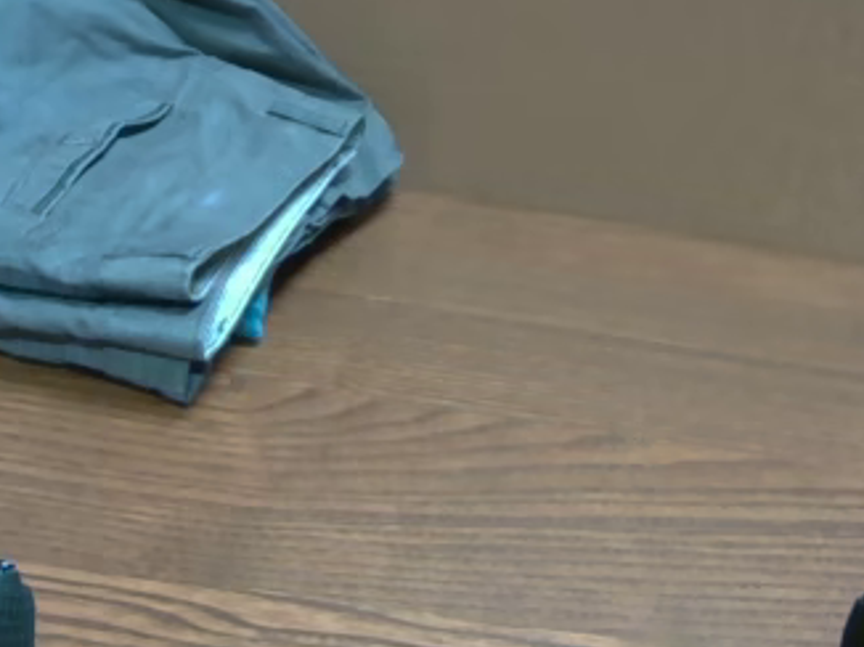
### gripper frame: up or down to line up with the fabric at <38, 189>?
down

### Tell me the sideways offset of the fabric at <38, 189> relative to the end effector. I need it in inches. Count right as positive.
-7.5

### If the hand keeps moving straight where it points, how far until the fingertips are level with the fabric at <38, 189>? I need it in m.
0.311

